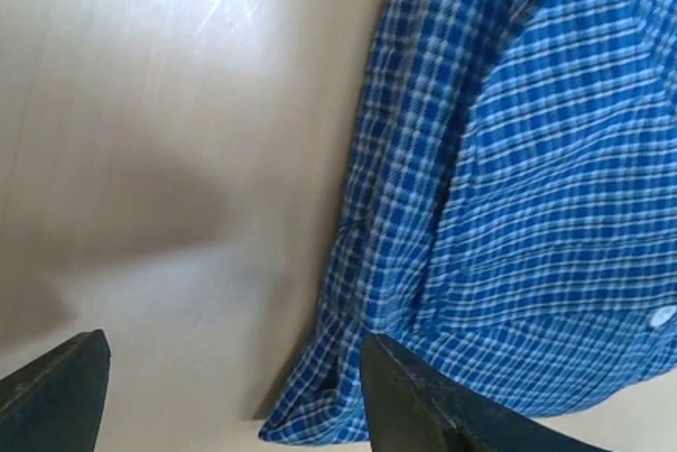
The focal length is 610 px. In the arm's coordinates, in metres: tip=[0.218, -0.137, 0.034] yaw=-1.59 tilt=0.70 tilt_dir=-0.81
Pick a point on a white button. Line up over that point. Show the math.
White button: at (654, 323)
Spot straight below the gripper: (182, 299)
Error right in the image ~ 0.175 m
Error up in the image ~ -0.036 m
Image right, in the arm's axes = (cos(yaw), sin(yaw)) = (cos(-1.59), sin(-1.59)) = (-0.019, -1.000)
Image up, in the arm's axes = (-sin(yaw), cos(yaw)) = (1.000, -0.019)
Move = error right * image right + error up * image up = 0.175 * (-0.019, -1.000) + (-0.036) * (1.000, -0.019) = (-0.039, -0.174) m
Target = tip + move = (0.218, -0.137) + (-0.039, -0.174) = (0.179, -0.311) m
Length of the move = sqrt((-0.039)**2 + (-0.174)**2) = 0.178 m
Lined up before the move (within 0.02 m)? 0.178 >= 0.02, so no
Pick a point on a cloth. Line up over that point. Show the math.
Cloth: at (543, 223)
Spot straight below the gripper: (182, 299)
Error right in the image ~ 0.103 m
Error up in the image ~ 0.016 m
Image right, in the arm's axes = (cos(yaw), sin(yaw)) = (cos(-1.59), sin(-1.59)) = (-0.019, -1.000)
Image up, in the arm's axes = (-sin(yaw), cos(yaw)) = (1.000, -0.019)
Move = error right * image right + error up * image up = 0.103 * (-0.019, -1.000) + 0.016 * (1.000, -0.019) = (0.014, -0.103) m
Target = tip + move = (0.218, -0.137) + (0.014, -0.103) = (0.232, -0.240) m
Length of the move = sqrt(0.014**2 + (-0.103)**2) = 0.104 m
Lined up before the move (within 0.02 m)? 0.104 >= 0.02, so no
